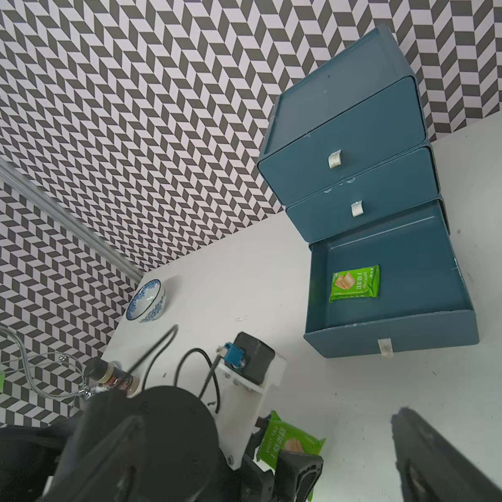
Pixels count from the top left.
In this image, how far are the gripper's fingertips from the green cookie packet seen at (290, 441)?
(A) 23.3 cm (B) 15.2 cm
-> (A)
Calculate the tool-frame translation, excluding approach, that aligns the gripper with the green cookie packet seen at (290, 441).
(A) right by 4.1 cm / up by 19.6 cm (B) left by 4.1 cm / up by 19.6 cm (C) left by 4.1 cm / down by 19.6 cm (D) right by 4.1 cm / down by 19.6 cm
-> (D)
